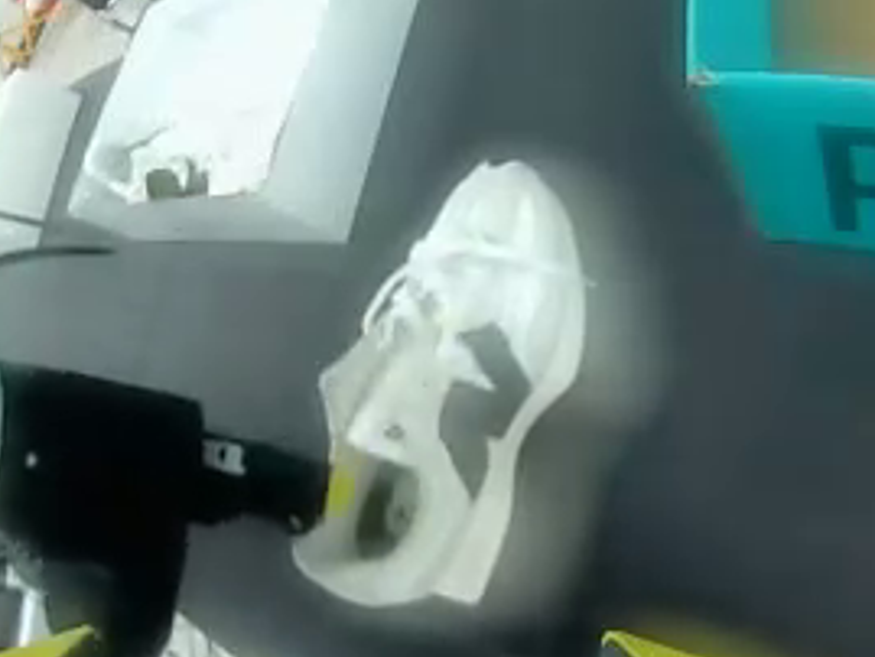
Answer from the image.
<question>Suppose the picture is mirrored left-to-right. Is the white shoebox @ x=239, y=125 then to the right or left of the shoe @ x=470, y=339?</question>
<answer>right</answer>
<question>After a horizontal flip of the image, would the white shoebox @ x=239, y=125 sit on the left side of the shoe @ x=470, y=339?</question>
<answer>no</answer>
